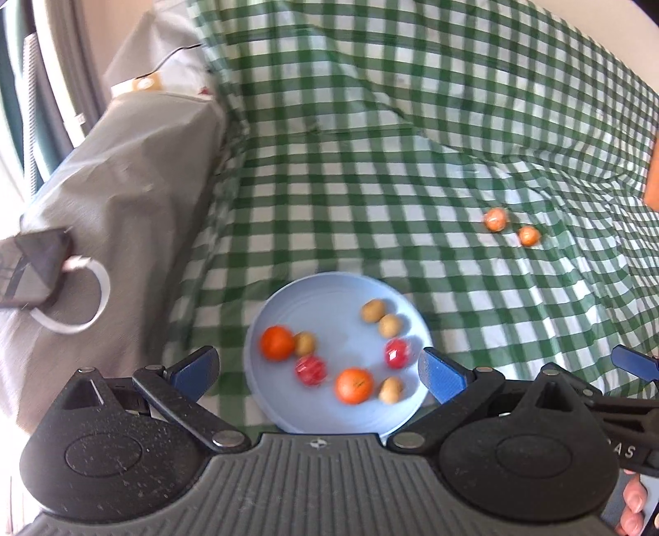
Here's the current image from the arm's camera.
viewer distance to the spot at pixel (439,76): 49.6 cm
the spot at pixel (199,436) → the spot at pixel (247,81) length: 61.1 cm
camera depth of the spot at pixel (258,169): 51.9 cm
